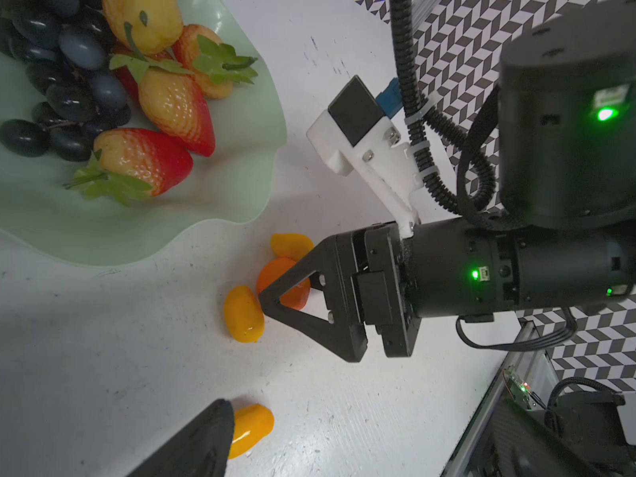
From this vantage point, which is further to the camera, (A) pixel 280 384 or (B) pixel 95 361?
(A) pixel 280 384

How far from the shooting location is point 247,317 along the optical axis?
0.616 ft

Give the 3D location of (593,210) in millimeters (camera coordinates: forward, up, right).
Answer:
(85, 10, 98)

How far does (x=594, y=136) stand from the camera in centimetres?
7.5

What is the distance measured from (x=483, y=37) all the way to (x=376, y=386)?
25.92 inches

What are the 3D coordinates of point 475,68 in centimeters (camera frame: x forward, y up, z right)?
(55.3, 34.1, 33.8)

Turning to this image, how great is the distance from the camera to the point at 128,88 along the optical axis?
179 mm

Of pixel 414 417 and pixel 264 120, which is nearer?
pixel 264 120

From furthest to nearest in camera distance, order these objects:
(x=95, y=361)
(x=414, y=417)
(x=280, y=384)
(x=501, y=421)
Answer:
(x=414, y=417), (x=280, y=384), (x=95, y=361), (x=501, y=421)

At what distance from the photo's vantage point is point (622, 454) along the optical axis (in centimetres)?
21.0

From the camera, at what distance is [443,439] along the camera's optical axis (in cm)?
27.6

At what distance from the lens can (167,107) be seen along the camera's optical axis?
172mm

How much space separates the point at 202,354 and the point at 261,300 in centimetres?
4.8

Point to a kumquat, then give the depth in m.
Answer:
(254,425), 0.166 m

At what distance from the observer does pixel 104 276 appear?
6.59 inches

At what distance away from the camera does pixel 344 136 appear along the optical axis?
15.8cm

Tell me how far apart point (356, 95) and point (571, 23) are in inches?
3.69

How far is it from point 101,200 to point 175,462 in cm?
15.6
